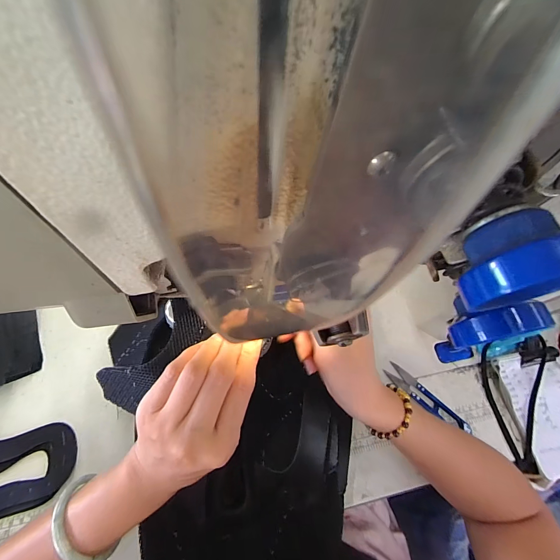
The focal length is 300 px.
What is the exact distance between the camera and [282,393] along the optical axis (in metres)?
0.335

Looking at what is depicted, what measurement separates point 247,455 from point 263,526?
2.40 inches

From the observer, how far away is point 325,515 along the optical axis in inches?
11.39

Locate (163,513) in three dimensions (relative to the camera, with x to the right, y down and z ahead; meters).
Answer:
(-0.110, 0.223, 0.281)

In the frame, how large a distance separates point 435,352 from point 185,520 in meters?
0.367

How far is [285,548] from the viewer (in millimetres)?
271

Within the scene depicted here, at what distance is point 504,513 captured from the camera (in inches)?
10.67

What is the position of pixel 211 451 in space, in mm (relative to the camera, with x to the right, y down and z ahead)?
(-40, 101, 174)

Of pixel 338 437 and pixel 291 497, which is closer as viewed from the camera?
pixel 291 497

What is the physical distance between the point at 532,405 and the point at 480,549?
0.657 feet

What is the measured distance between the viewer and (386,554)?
0.450m

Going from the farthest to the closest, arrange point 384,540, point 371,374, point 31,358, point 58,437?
1. point 384,540
2. point 31,358
3. point 58,437
4. point 371,374

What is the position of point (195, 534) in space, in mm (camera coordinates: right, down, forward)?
(-79, 238, 276)

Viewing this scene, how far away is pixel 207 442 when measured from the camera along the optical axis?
17.4 cm

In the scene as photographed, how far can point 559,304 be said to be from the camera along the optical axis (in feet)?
1.633

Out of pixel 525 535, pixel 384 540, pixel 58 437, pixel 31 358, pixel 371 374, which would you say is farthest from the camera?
pixel 384 540

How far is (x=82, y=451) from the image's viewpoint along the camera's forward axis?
352 millimetres

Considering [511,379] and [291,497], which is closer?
[291,497]

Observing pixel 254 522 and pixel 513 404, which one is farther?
pixel 513 404

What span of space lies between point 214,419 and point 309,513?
0.626 ft

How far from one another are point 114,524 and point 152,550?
3.83 inches

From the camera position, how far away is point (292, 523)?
0.921ft

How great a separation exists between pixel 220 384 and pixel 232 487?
18.5 centimetres
